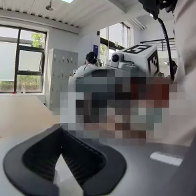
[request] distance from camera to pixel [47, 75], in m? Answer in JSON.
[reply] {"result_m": 2.85}
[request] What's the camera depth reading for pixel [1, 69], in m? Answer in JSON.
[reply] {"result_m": 1.99}
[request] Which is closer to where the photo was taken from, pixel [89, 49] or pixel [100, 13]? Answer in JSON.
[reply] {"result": "pixel [100, 13]"}
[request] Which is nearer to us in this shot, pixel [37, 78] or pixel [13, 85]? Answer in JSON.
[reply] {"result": "pixel [13, 85]"}
